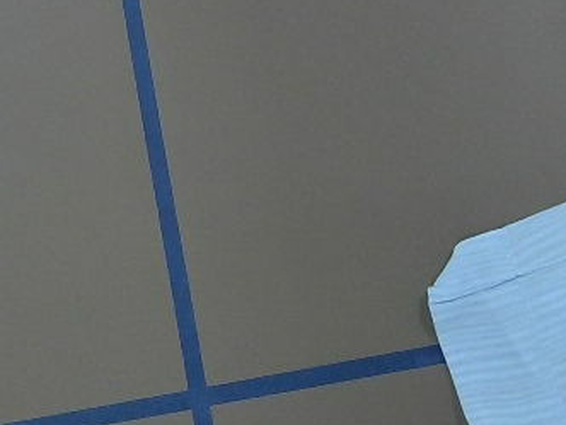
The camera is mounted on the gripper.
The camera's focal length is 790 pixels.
camera to the point at (x=433, y=335) distance pls
(A) 261 mm
(B) 427 mm
B
From this vantage point, how far off is the point at (x=294, y=337)?
(A) 268 mm
(B) 430 mm
B
Estimate how far the point at (x=394, y=89) lies from the point at (x=128, y=244) in the physical scene.
(A) 171 mm
(B) 718 mm
(C) 1469 mm
(D) 351 mm
A
How far away does the point at (x=394, y=89) sit from the point where this was shot?
(A) 970 mm
(B) 442 mm
B
Would you say the point at (x=282, y=200) sits under 300 mm away from the camera?
(A) No
(B) Yes
A
How far away does the point at (x=128, y=244) sit from the point where this was shot?
(A) 660 mm
(B) 440 mm
(C) 293 mm
B
How far does the camera sit from the point at (x=137, y=128)?
(A) 228 mm
(B) 447 mm
B
In this picture, how far from the camera is the point at (x=534, y=330)?
(A) 421 mm
(B) 205 mm
A
